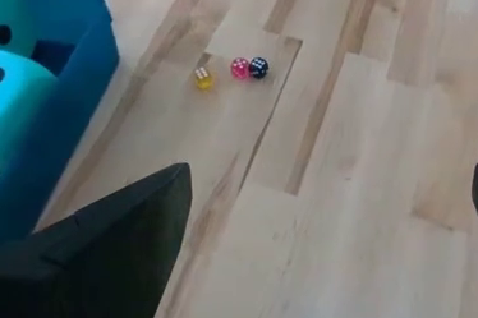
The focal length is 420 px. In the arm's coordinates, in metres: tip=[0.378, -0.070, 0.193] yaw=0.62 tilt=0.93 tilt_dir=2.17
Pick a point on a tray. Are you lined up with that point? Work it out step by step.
Tray: at (77, 64)
Where the gripper would land if it went straight down: (303, 301)
Gap right in the picture ≈ -0.176 m
Gap up in the picture ≈ 0.158 m
Picture right, in the arm's axes = (cos(yaw), sin(yaw)) = (cos(0.62), sin(0.62)) = (0.814, 0.581)
Picture up, in the arm's axes = (-sin(yaw), cos(yaw)) = (-0.581, 0.814)
Move = gap right * picture right + gap up * picture up = -0.176 * (0.814, 0.581) + 0.158 * (-0.581, 0.814) = (-0.235, 0.026) m
New position = tip + move = (0.378, -0.070) + (-0.235, 0.026) = (0.143, -0.044) m
Length of the move = sqrt((-0.235)^2 + 0.026^2) = 0.236 m
Lined up (within 0.02 m)? 0.236 >= 0.02, so no
